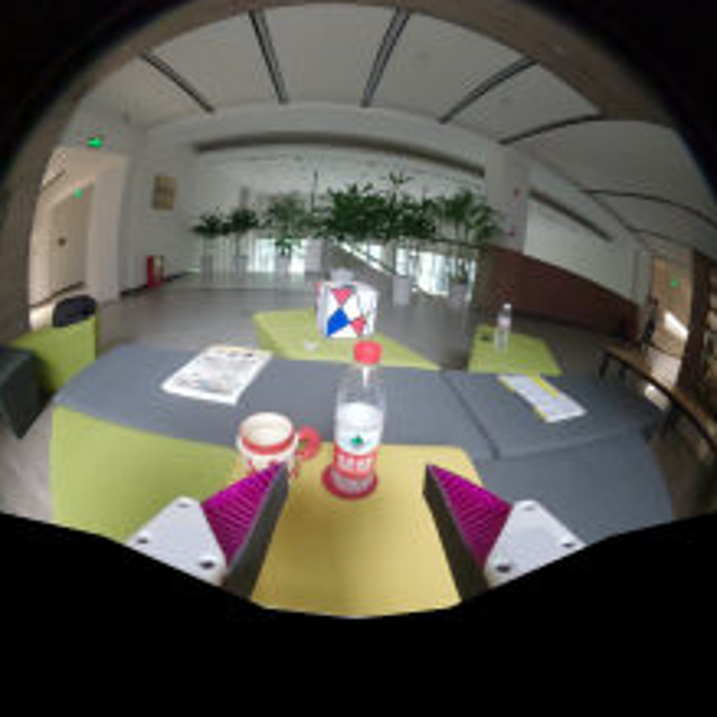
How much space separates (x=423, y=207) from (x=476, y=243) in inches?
41.36

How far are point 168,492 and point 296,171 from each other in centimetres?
823.5

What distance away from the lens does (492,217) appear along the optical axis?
3829 mm

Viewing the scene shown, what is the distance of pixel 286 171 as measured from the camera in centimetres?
641.2

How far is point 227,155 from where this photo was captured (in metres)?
4.704

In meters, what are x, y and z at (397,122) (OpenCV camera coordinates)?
(0.639, -3.807, 3.385)

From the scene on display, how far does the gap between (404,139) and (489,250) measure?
257.5 cm

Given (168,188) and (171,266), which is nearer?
(168,188)

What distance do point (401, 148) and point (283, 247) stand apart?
134.07 inches

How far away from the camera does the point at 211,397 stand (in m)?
0.658

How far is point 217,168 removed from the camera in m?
5.430

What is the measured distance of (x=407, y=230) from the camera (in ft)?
12.466

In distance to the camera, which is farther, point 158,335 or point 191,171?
point 191,171

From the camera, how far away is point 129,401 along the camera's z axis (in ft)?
1.889

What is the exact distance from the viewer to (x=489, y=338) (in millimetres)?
1537

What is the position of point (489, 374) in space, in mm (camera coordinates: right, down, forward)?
(507, 63, 1028)

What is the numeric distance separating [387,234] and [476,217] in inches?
55.45

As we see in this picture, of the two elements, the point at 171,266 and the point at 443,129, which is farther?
the point at 171,266

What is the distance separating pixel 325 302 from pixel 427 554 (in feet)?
3.290

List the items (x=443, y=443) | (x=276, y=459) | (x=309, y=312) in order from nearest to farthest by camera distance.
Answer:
1. (x=276, y=459)
2. (x=443, y=443)
3. (x=309, y=312)

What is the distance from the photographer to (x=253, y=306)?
3.421 m

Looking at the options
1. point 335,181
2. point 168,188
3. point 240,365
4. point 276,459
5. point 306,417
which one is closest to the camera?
point 276,459

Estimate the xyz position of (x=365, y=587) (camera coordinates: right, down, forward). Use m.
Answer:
(0.008, 0.274, 0.259)
